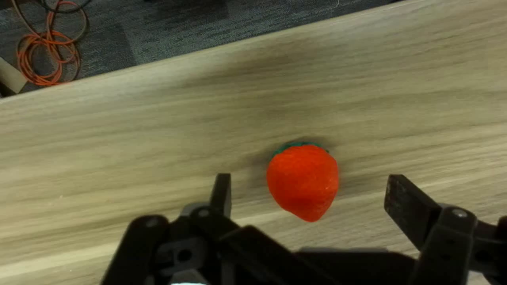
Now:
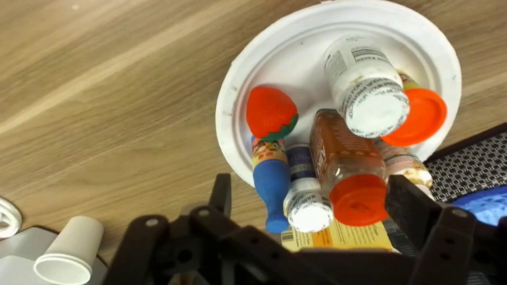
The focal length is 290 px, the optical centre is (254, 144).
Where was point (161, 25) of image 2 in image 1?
[6, 261]
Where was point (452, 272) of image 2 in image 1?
on the gripper
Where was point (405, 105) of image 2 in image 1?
out of view
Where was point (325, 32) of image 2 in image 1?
out of view
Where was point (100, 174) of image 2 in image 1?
out of view
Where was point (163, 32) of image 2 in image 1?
[8, 266]
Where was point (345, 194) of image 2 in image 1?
out of view
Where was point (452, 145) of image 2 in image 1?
out of view
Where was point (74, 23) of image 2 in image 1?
out of view
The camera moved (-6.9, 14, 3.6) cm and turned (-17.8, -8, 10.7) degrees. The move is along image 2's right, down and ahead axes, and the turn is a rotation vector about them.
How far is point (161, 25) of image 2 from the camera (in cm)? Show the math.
Match in image 1: (6, 261)
Lens distortion: small
Corrected for the turn = (6, 261) rotated by (17.8, 8, -10.7) degrees = (99, 192)
Shift in y = 192 - 25 = 167 px
Pixels from centre = 192 - 144 = 48 px
Depth = (focal length × move down - pixels from centre × move ahead) / shift = (290 × 14 - 48 × 3.6) / 167 = (4060 - 172.8) / 167 = 3887.2 / 167 = 23.3 cm
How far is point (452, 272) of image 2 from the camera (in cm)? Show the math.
Match in image 1: it moves with the camera, so can't triangulate
Depth ≈ 7.7 cm
